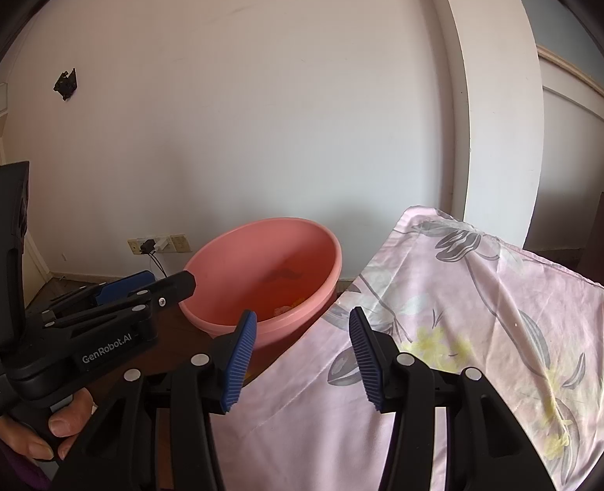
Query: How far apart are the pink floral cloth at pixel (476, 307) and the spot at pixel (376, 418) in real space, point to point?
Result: ~0.167 metres
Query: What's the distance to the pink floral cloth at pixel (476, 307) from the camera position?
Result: ~0.212 metres
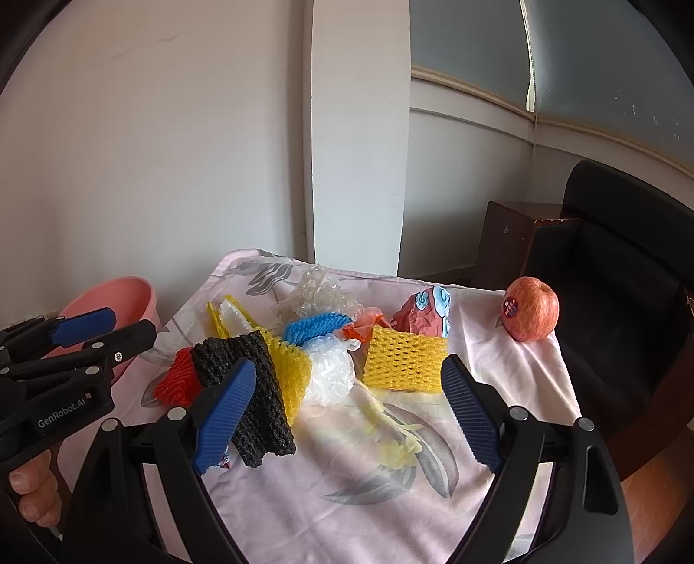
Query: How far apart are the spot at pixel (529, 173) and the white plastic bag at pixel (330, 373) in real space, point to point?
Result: ~1.622 metres
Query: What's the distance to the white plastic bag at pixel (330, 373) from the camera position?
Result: ~0.208 metres
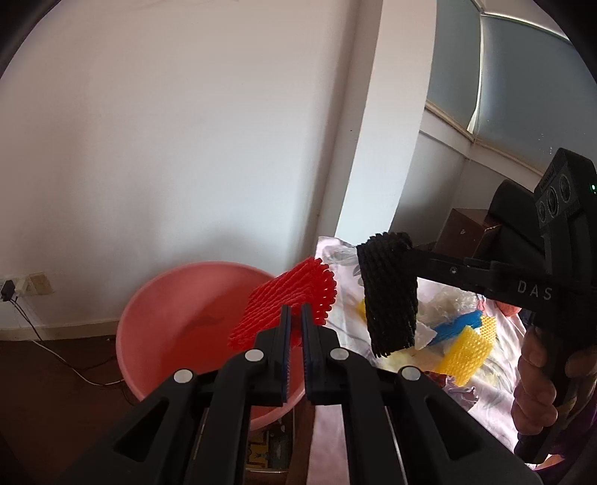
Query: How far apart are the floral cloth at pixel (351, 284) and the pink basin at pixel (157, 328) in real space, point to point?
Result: ~0.306 metres
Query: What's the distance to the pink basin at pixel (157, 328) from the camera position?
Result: ~0.261 metres
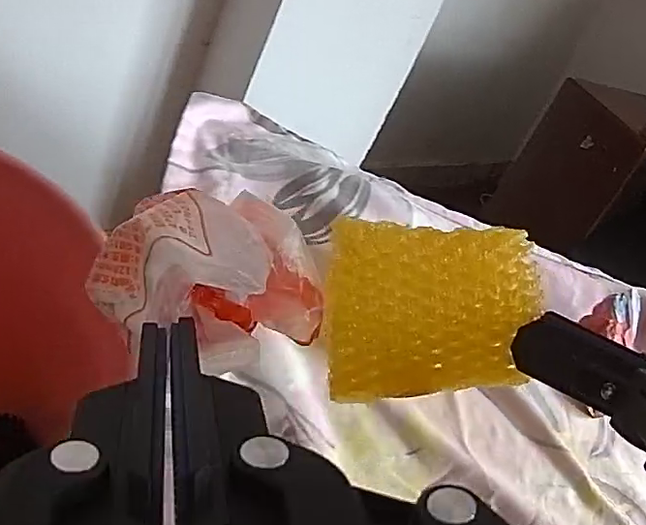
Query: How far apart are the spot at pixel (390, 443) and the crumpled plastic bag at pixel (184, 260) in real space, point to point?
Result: ~0.184 metres
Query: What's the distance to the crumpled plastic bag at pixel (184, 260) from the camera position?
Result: ~0.143 metres
